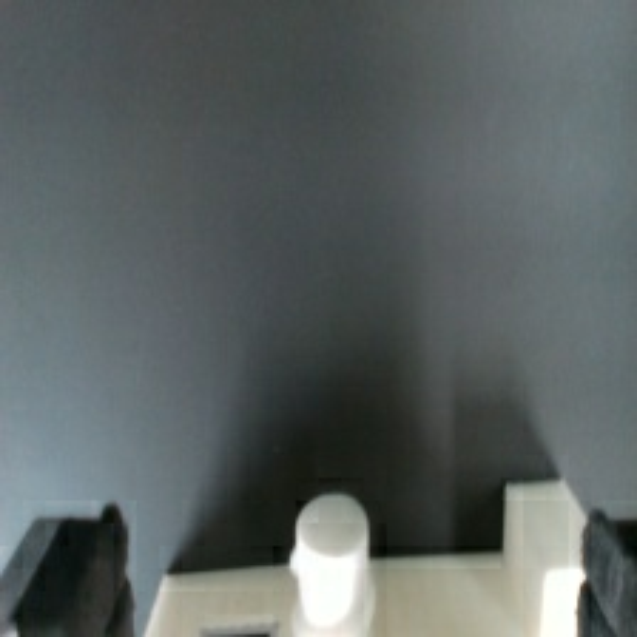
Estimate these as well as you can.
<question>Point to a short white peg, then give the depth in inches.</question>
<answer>(331, 547), 4.7 inches</answer>
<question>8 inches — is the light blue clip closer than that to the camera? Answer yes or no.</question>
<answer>Light blue clip not visible.</answer>
